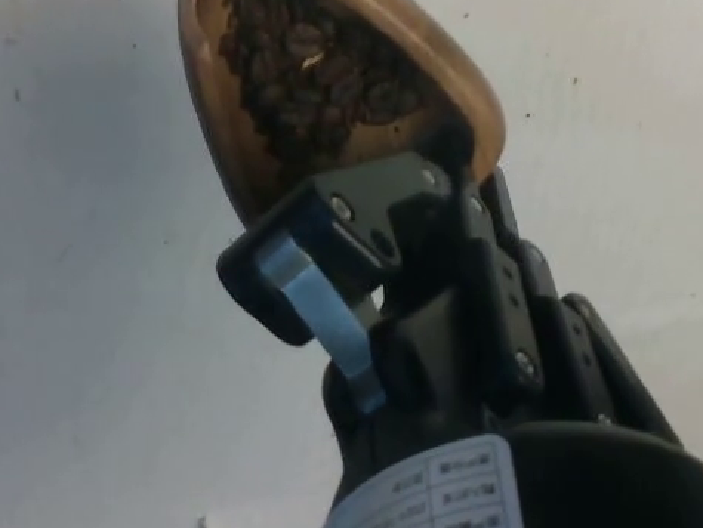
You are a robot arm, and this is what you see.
**Question:** The spot at (495, 80) — depth?
**Answer:** Approx. 0.44 meters.

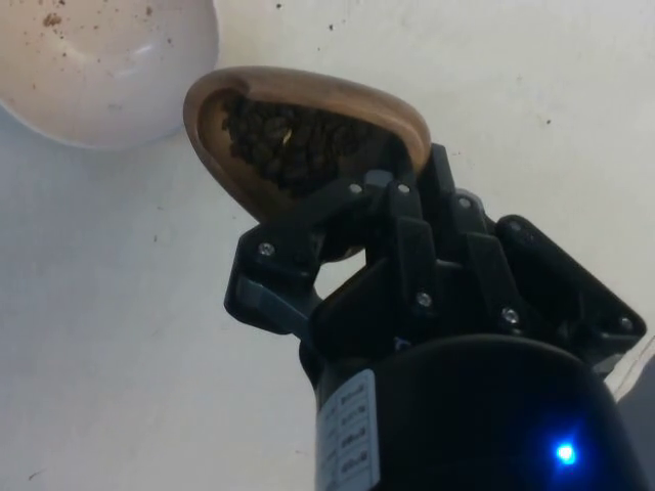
**Question:** The spot at (176, 411) — depth?
**Answer:** Approx. 0.53 meters.

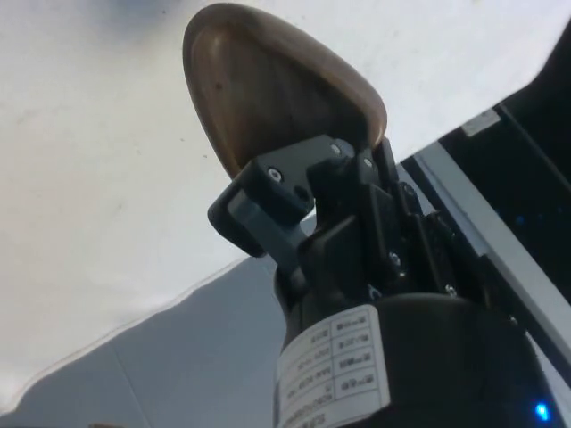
**Question:** The spot at (482, 157) — depth?
**Answer:** Approx. 2.47 meters.

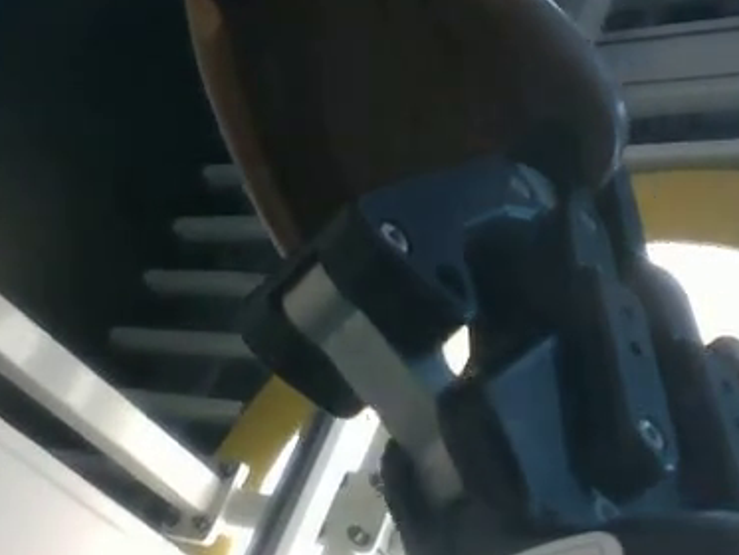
**Question:** The spot at (670, 189) — depth?
**Answer:** Approx. 2.40 meters.

